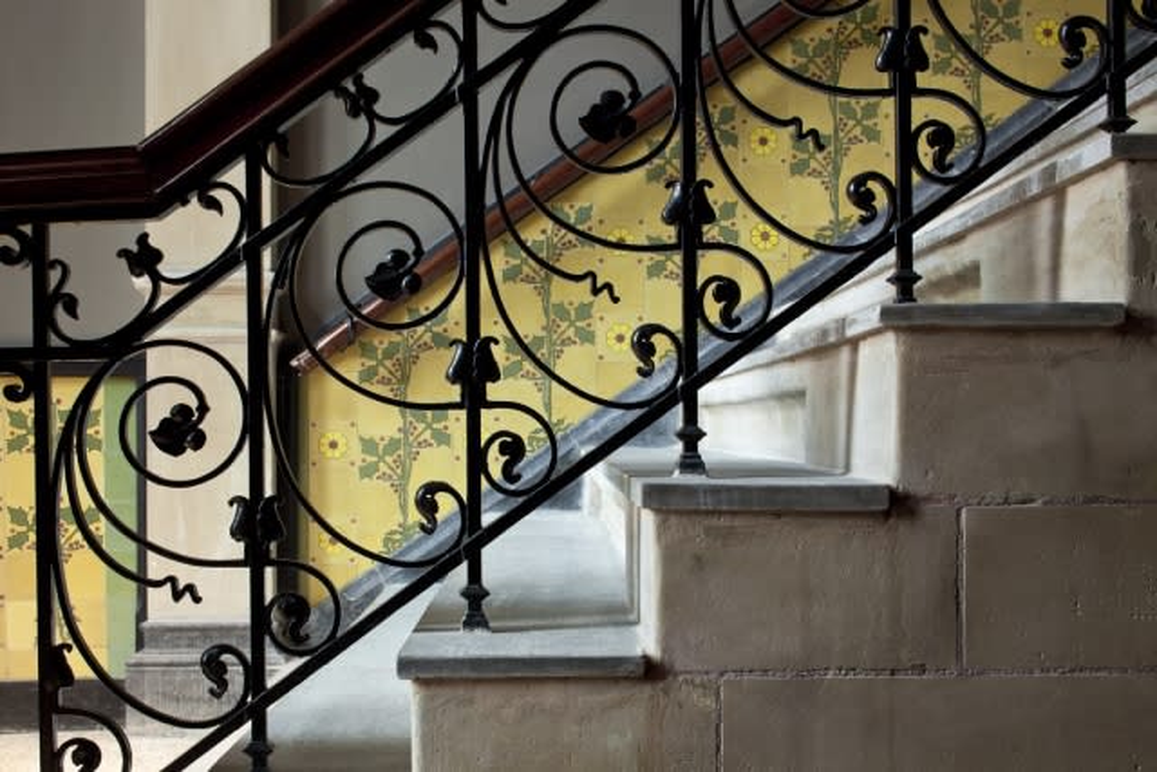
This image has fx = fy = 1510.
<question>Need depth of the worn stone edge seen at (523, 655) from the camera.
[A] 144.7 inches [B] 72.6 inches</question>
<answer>B</answer>
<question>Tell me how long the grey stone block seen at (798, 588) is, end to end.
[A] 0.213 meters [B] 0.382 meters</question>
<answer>B</answer>
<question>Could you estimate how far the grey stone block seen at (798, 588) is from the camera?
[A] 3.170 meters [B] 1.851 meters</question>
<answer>B</answer>
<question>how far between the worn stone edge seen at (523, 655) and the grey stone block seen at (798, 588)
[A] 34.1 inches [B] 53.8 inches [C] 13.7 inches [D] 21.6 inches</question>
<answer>C</answer>
